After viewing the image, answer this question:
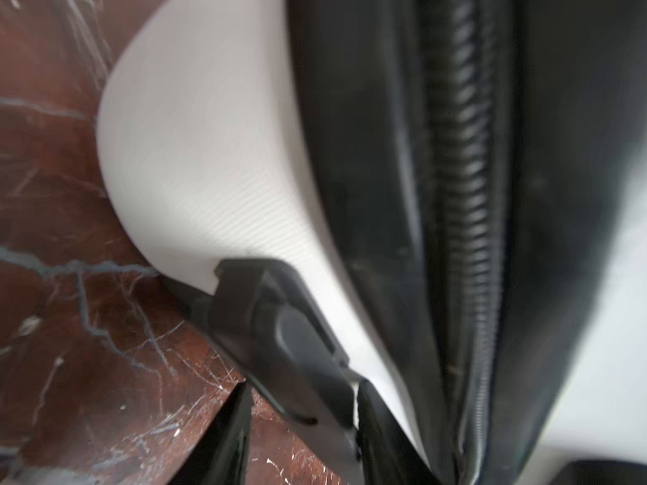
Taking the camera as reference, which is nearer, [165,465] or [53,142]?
[53,142]

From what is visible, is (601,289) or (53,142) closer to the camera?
(601,289)

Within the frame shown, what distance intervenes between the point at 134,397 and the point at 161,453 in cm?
2.6

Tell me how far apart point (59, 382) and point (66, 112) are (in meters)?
0.077

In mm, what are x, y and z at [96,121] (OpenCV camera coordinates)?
(-78, -39, 87)

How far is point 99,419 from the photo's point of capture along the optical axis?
0.084 m

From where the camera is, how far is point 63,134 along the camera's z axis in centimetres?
7.9

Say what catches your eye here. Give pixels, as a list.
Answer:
- black fitting [286,336]

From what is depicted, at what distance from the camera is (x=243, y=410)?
3.16 inches

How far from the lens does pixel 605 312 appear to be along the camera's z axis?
5.9 centimetres

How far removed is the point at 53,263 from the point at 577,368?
139 mm

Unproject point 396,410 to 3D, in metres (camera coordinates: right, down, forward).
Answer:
(0.023, 0.051, 0.090)

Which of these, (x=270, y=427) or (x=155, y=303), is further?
(x=270, y=427)

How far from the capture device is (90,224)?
84 mm

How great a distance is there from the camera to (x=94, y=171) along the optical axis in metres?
0.086

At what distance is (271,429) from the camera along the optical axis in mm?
168

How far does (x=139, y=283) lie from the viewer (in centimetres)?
9.8
